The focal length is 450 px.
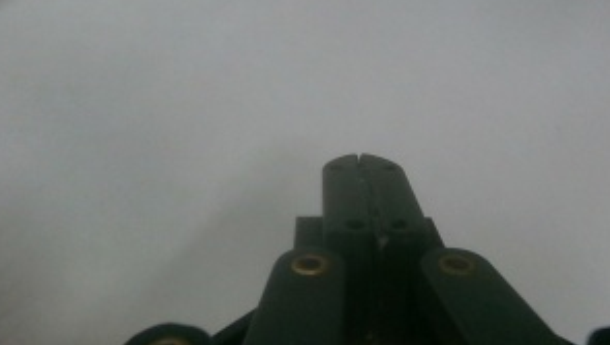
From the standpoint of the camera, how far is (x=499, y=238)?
0.13m

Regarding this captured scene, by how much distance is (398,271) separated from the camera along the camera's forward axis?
7.7cm

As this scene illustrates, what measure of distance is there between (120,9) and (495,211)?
14.1cm

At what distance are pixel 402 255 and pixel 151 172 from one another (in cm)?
7.9

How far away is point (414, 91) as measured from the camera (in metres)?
0.16

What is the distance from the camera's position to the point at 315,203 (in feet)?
0.43

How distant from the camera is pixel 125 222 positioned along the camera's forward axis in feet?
0.39

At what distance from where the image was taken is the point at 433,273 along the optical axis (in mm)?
69

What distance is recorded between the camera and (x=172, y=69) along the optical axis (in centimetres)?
14.5

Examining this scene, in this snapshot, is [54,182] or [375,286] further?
[54,182]

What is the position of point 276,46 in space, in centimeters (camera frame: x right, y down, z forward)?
(-1.0, -4.4, 15.6)

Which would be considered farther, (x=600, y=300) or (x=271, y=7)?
(x=271, y=7)

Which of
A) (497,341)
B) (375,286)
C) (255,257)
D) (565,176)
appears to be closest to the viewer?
(497,341)

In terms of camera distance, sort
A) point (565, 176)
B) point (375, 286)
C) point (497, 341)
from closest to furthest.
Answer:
point (497, 341) < point (375, 286) < point (565, 176)

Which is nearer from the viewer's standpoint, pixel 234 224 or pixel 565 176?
pixel 234 224

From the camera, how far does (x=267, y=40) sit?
157 millimetres

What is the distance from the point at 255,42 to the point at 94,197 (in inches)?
2.90

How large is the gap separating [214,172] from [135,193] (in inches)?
0.86

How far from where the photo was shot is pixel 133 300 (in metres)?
0.11

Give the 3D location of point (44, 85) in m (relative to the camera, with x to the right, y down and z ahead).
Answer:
(-0.078, -0.026, 0.135)

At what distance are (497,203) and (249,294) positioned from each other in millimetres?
82

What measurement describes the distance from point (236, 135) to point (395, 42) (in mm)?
73

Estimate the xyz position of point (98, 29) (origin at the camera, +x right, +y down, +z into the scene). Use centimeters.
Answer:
(-6.8, -4.7, 14.8)
